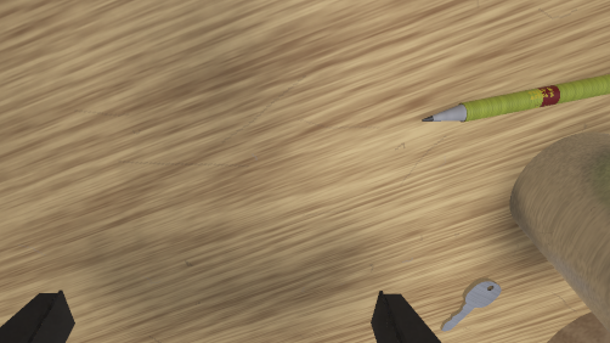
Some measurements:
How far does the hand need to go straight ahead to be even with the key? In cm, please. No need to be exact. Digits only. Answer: 6
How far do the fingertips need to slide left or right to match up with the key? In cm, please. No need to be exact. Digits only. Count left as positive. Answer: -14
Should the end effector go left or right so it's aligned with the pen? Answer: right
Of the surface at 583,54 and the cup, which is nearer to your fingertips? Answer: cup
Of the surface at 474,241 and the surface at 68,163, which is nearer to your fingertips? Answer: surface at 68,163
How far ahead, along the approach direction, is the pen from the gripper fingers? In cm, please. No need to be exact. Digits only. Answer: 6
